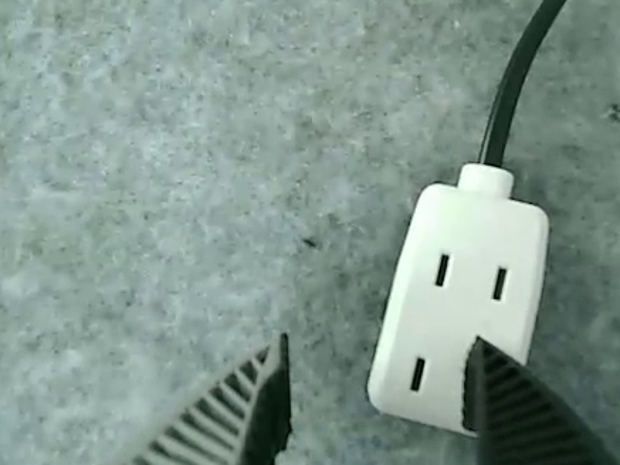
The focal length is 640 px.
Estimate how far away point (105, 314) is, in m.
0.157
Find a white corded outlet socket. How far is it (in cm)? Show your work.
Location: (470, 267)
Endpoints: (433, 424), (497, 168)
Size in the image = sqrt((497 - 433)^2 + (424 - 168)^2) = 264 px
True size: about 5.4 cm
Distance from the camera = focal length * true size / size in the image = 640 * 5.4 / 264 = 13.1 cm
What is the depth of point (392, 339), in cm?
13.2
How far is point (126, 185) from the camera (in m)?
0.161
